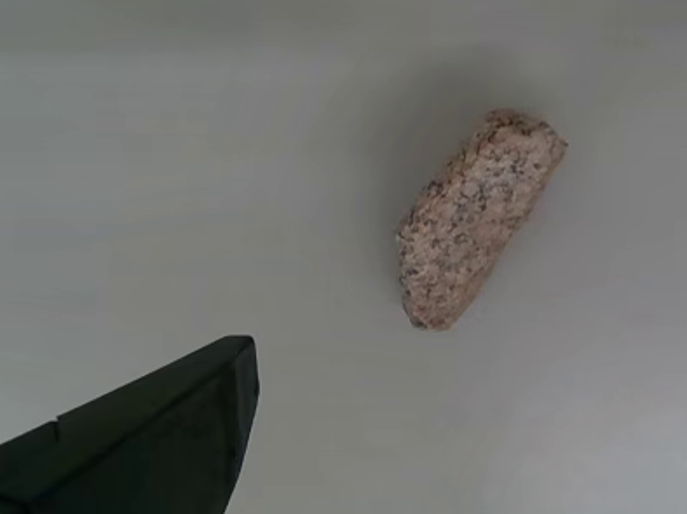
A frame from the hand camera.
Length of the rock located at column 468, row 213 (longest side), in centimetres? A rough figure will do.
6

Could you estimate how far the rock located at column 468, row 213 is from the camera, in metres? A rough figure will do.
0.17

